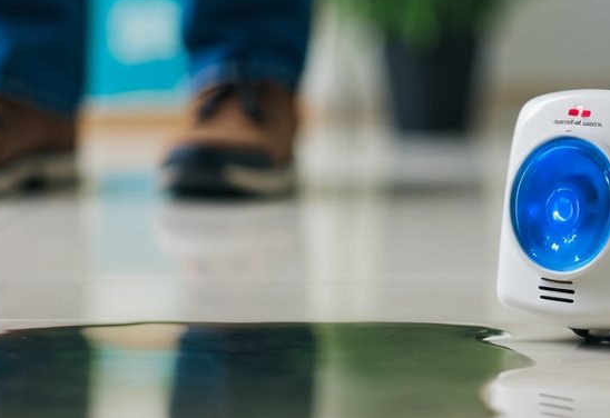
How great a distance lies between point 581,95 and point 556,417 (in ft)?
0.60

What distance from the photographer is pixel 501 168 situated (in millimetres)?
1923

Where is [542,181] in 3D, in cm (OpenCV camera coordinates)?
(12, -1, 73)

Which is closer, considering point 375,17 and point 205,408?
point 205,408

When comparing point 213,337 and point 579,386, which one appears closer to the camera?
point 579,386

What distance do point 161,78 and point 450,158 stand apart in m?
0.83

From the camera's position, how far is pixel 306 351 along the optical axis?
2.43 ft

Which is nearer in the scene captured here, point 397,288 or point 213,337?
point 213,337

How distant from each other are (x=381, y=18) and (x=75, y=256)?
5.76ft

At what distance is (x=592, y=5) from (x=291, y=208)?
2008 millimetres

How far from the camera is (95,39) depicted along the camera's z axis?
9.00 feet

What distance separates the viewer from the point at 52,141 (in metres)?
1.58

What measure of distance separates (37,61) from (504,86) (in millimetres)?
1889

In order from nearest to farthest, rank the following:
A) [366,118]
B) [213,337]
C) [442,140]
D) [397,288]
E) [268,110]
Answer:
[213,337], [397,288], [268,110], [442,140], [366,118]

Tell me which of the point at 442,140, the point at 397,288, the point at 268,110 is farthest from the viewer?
the point at 442,140

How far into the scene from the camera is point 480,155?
218 centimetres

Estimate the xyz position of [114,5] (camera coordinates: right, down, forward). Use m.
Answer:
(-0.37, -0.39, 2.73)

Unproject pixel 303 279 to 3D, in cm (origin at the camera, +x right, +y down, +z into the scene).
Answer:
(0, 5, 99)

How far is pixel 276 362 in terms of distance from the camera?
714mm

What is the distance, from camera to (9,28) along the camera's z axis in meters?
1.52

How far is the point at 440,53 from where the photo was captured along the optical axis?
8.89 feet

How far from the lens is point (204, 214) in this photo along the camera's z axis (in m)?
1.36

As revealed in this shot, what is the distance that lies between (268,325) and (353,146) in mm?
1559
